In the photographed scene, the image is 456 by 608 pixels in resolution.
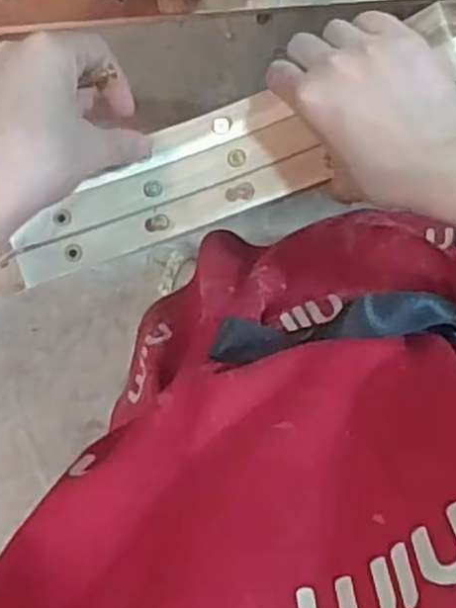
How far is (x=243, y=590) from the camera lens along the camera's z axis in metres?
0.25

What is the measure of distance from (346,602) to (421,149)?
189mm

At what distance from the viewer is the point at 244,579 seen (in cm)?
25.8

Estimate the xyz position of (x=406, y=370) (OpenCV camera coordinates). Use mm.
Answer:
(78, 27, 336)

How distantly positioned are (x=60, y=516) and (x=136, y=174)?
0.607 ft

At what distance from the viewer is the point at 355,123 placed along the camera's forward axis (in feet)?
1.12

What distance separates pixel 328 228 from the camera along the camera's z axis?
54.6 centimetres

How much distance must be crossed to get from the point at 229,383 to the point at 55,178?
0.13 meters

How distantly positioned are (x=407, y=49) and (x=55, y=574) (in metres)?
0.27

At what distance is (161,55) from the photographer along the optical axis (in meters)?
1.24

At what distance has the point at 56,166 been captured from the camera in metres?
0.30

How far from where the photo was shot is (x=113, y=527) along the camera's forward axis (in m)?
0.31

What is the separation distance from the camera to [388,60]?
0.34 m

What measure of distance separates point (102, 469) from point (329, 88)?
0.20 m

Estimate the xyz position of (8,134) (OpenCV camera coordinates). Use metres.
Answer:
(-0.089, -0.069, 0.291)

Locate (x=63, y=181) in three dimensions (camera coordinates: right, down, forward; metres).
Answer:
(-0.070, -0.053, 0.309)

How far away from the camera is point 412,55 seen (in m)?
0.34
